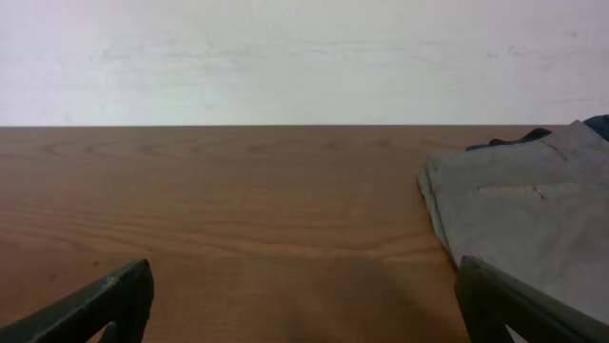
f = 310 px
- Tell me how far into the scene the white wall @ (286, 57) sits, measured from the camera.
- 537 mm
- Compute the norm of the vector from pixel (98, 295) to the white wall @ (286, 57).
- 517 mm
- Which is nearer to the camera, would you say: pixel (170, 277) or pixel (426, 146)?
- pixel (170, 277)
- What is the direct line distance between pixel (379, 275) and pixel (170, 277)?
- 203 mm
